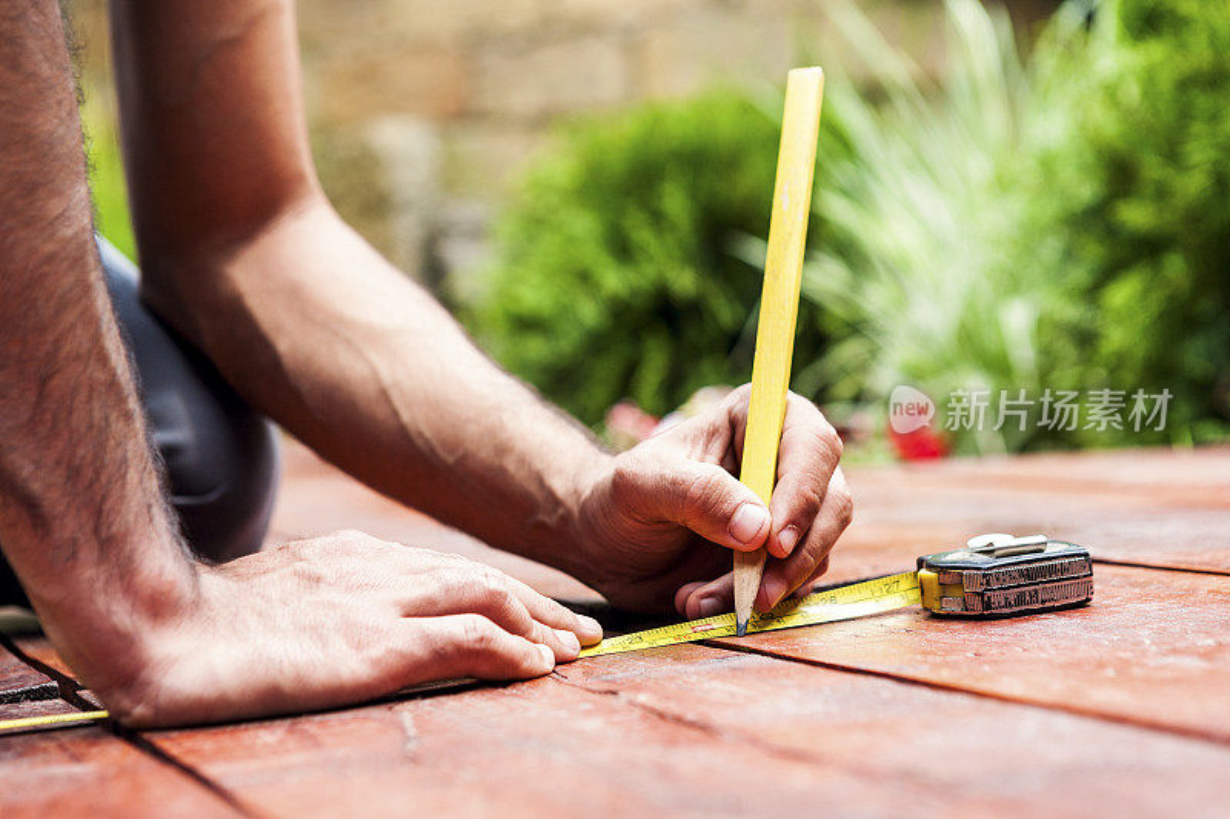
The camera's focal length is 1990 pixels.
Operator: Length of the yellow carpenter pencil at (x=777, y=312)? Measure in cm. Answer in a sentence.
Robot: The object referred to as the yellow carpenter pencil at (x=777, y=312) is roughly 17.3 centimeters long.
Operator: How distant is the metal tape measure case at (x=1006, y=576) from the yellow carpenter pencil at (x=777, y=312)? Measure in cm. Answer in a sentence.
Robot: The straight-line distance between the yellow carpenter pencil at (x=777, y=312) and the metal tape measure case at (x=1006, y=576) is 10.4 centimeters.
